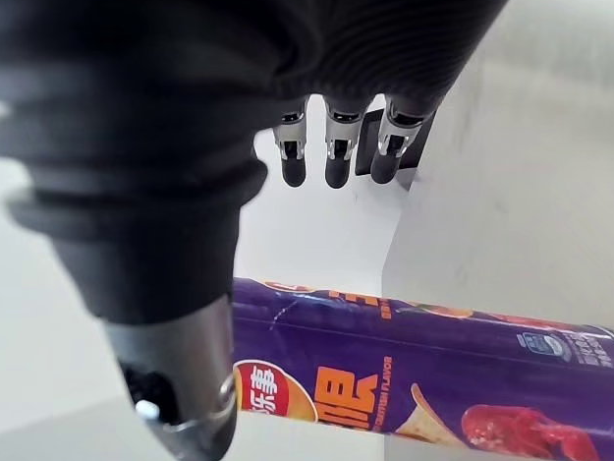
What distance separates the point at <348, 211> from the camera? 870 millimeters
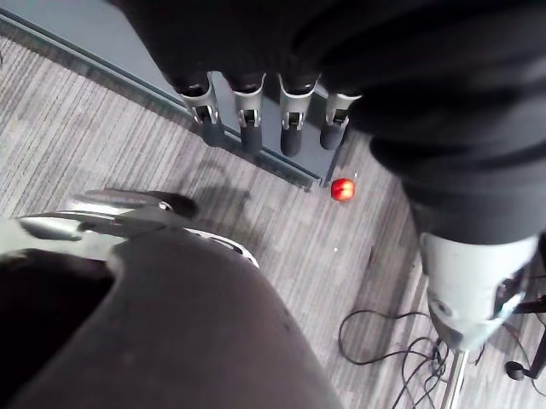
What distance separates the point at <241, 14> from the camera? 61 millimeters
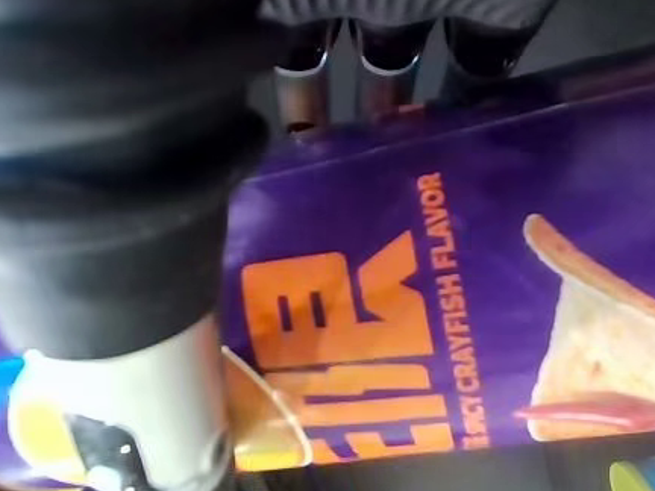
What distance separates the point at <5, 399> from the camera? 93 millimeters
